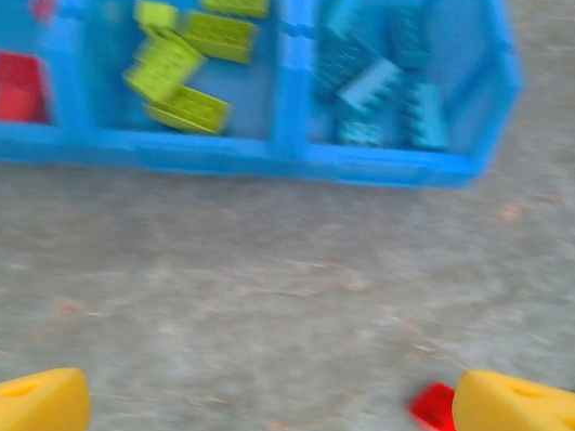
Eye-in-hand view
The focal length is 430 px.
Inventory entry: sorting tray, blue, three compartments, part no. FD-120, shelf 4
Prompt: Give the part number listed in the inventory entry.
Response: The part number listed is FD-120.

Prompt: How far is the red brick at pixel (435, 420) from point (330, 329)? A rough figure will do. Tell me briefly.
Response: Straight line: 9 cm.

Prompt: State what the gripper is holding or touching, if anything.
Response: The gripper doesn't appear to be holding anything, though a red object is partly hidden beside its right finger.

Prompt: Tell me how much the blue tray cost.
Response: I can't tell what the blue tray cost from a photo.

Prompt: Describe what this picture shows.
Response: A slightly blurry view of a mottled grey surface shows a blue divided tray with red, yellow-green and teal toy bricks sorted into its compartments, a red object near the bottom right, and two yellow gripper fingers in the lower corners.

